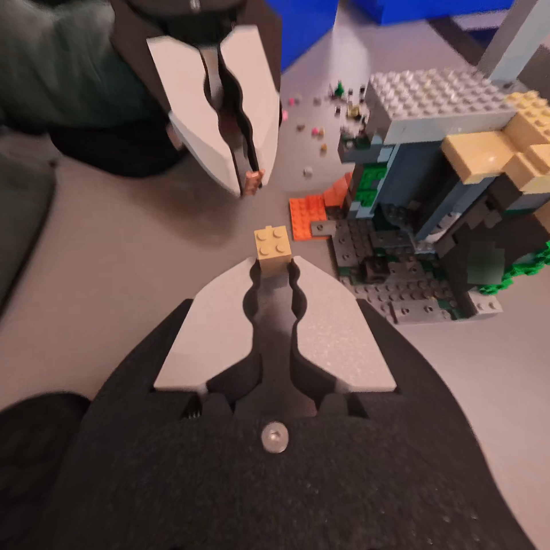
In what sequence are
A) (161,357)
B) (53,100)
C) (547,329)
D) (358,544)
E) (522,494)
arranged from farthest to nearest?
1. (53,100)
2. (547,329)
3. (522,494)
4. (161,357)
5. (358,544)

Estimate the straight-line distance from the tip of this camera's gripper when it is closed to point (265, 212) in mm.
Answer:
96

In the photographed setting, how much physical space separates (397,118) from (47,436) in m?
0.26

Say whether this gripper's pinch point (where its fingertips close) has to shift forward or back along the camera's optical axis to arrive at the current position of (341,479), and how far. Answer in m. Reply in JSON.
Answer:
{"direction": "back", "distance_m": 0.100}

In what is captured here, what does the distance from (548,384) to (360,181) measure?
176 mm

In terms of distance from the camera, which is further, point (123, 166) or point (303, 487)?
point (123, 166)

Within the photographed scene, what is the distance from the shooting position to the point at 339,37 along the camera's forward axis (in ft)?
1.35

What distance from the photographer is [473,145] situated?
122 millimetres

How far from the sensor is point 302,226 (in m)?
0.21

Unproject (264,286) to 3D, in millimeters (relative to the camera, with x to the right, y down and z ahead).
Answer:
(-8, 9, 186)

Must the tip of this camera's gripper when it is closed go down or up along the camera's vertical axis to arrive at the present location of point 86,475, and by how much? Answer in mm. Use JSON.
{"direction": "down", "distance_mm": 49}

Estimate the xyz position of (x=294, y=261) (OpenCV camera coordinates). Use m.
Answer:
(0.010, -0.007, 0.120)

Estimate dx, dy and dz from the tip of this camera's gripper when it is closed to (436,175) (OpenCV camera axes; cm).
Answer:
(12.1, -6.6, 2.8)

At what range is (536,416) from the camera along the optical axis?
136 millimetres

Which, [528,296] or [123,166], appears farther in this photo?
[123,166]

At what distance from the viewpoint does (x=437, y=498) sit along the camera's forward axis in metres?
0.04

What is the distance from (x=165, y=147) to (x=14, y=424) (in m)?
0.26

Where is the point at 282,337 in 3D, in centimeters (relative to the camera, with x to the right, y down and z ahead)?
(0.6, 4.5, 16.6)

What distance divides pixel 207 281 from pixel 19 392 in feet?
0.47

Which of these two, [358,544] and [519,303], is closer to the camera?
[358,544]

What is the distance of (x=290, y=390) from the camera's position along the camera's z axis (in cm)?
14.9

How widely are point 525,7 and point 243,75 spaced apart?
0.14 m

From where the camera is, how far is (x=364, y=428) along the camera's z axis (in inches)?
2.00

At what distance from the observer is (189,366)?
68 mm

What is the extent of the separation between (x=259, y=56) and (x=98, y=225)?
0.665 ft

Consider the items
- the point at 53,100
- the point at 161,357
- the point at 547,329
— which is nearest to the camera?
the point at 161,357

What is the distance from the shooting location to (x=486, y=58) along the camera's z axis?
0.13 metres
